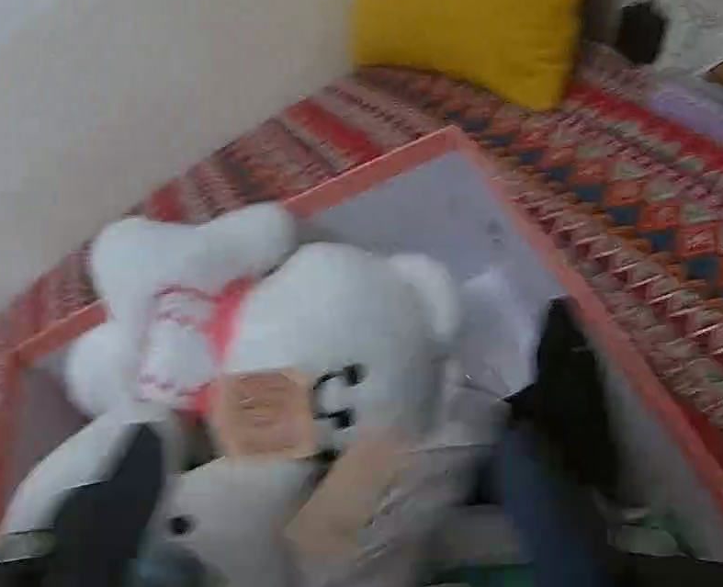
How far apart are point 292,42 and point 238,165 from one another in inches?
9.05

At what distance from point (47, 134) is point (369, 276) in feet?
2.02

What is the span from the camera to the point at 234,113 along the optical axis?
79.3 centimetres

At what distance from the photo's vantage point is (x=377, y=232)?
356mm

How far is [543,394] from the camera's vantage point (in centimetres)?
24.5

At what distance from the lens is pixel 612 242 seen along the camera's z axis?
0.40 metres

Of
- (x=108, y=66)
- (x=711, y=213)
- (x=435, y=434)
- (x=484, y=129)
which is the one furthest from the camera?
(x=108, y=66)

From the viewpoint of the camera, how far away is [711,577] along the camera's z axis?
66mm

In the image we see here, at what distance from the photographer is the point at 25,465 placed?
0.31m

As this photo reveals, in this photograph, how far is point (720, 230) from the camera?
0.36m

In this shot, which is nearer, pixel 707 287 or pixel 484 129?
pixel 707 287

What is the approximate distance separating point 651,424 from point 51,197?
79.6cm

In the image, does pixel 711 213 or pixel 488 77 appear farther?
pixel 488 77

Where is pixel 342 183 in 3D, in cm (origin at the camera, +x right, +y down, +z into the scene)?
(-1.2, -6.8, 34.3)

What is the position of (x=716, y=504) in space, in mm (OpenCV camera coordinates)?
(125, 74, 160)

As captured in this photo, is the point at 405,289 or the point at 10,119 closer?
the point at 405,289

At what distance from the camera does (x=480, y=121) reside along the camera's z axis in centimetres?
56.8

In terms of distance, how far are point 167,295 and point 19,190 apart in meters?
0.57

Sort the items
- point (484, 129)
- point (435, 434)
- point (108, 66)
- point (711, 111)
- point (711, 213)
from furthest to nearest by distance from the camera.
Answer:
point (108, 66) > point (484, 129) > point (711, 111) > point (711, 213) > point (435, 434)

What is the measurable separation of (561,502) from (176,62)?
0.78m

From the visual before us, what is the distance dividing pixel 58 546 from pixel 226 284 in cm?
24.2

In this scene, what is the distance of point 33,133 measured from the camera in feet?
2.20

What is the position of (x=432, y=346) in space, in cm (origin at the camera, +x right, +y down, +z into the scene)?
(4.0, 3.0, 31.7)
